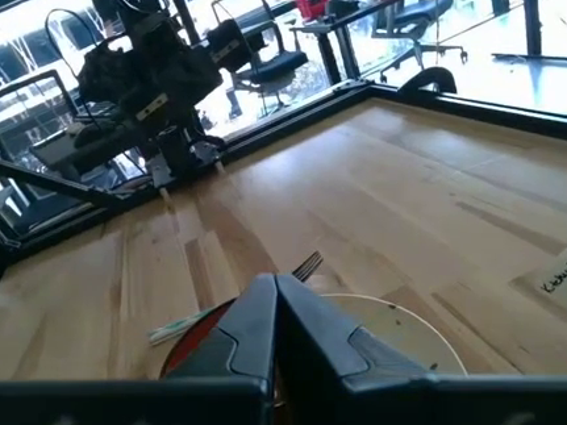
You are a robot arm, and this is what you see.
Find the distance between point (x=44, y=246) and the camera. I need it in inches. That's 28.4 in.
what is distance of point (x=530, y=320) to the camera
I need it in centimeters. About 29.4 cm.
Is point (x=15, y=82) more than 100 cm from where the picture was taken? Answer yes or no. yes
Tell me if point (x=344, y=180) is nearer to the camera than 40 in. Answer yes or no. yes
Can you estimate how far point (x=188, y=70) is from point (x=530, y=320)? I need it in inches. It comes to 18.0 in.
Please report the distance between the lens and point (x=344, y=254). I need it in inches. About 16.6 in.
